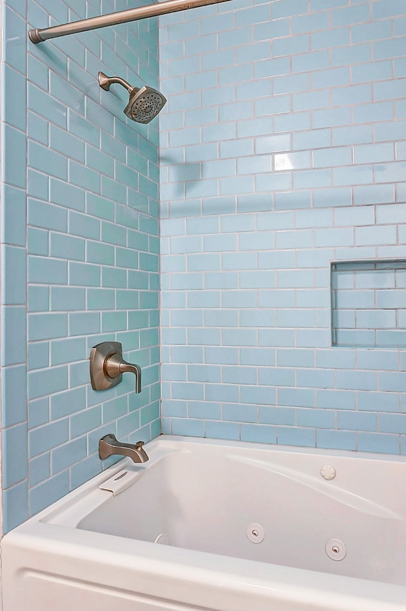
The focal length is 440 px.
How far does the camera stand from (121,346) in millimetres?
1669

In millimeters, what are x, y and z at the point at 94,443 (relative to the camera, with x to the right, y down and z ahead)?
(-369, 466, 1506)

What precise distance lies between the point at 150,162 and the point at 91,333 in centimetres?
85

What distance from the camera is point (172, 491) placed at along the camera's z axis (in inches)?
70.4

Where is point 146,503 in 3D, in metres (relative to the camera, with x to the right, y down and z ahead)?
(-0.21, 0.73, 1.64)

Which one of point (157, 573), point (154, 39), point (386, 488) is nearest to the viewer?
point (157, 573)

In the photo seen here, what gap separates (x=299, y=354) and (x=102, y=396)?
80 centimetres

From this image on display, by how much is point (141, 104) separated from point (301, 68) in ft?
2.40

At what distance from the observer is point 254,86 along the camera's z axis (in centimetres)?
188

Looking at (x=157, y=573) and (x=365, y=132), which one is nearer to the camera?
(x=157, y=573)

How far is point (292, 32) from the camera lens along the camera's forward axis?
5.99 feet

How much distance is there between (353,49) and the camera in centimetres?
175

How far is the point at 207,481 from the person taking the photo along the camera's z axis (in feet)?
5.92

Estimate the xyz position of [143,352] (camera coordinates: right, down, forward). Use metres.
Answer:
(-0.25, 0.20, 1.86)

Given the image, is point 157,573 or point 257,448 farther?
point 257,448

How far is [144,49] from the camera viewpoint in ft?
6.22

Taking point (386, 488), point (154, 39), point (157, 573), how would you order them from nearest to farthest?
point (157, 573) → point (386, 488) → point (154, 39)

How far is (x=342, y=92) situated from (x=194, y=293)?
3.33 feet

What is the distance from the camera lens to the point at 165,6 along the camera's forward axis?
1.16m

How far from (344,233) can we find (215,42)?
1016 mm

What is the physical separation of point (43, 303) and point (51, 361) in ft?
0.56

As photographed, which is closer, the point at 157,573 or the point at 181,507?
the point at 157,573

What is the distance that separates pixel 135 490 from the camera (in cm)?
158
